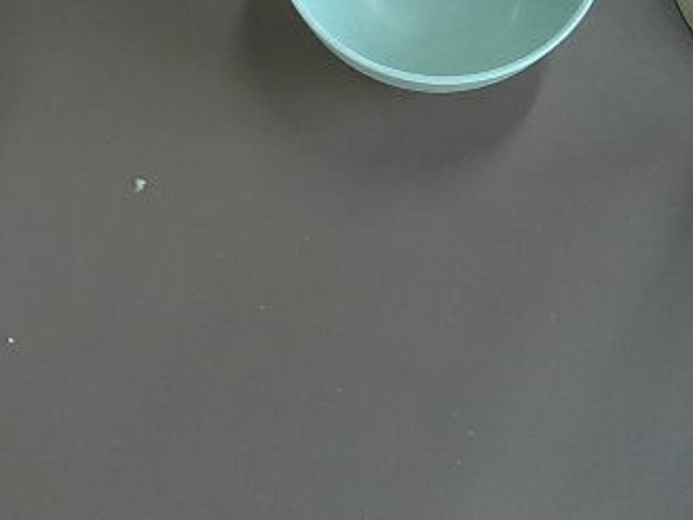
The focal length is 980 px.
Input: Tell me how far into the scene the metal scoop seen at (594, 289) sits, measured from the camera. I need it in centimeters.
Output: Metal scoop not found
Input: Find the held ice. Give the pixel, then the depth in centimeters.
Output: Not visible
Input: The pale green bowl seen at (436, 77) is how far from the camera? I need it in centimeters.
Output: 36.6 cm
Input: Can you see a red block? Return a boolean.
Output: False
